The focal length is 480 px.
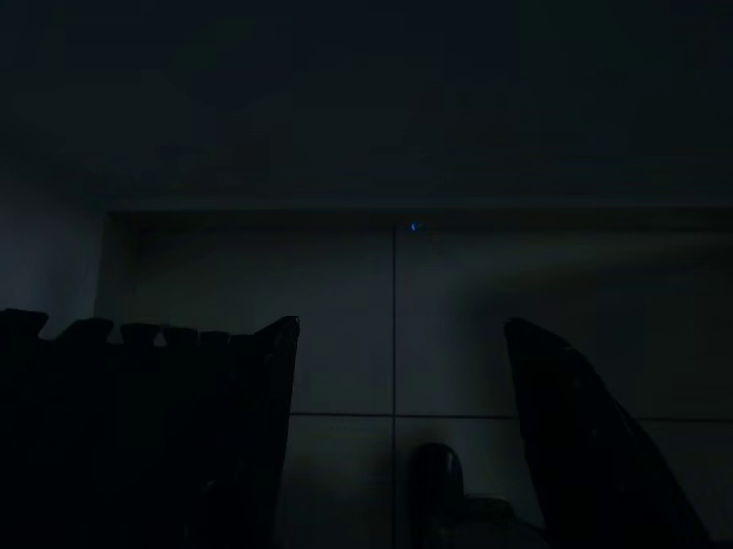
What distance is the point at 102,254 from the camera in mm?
689

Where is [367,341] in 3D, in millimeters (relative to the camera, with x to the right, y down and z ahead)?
(2, 98, 692)

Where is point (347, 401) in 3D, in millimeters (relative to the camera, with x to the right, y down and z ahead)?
(-27, 182, 676)

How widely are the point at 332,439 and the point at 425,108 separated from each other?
0.463 m

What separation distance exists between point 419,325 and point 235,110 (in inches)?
15.34

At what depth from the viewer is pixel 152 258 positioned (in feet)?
2.527

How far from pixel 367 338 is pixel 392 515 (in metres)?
0.246

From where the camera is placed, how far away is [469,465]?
2.143ft

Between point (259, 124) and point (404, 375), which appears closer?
point (259, 124)

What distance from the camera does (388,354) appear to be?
2.249 feet

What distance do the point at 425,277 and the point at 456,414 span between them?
20.2 centimetres

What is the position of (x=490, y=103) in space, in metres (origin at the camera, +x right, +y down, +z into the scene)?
(0.115, -0.158, 0.437)

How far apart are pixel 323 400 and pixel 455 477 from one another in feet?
0.690

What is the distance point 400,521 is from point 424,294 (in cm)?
32.1

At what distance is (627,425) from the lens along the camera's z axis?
70mm

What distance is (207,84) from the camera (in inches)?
16.50

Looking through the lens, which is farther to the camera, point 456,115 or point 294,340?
point 456,115

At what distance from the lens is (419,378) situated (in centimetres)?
67.7

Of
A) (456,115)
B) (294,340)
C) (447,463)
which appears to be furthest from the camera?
(447,463)

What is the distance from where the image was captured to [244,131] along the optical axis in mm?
492

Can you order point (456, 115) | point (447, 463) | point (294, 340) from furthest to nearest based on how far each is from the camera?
1. point (447, 463)
2. point (456, 115)
3. point (294, 340)

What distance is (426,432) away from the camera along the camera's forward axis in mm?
664

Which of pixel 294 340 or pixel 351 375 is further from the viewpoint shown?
pixel 351 375
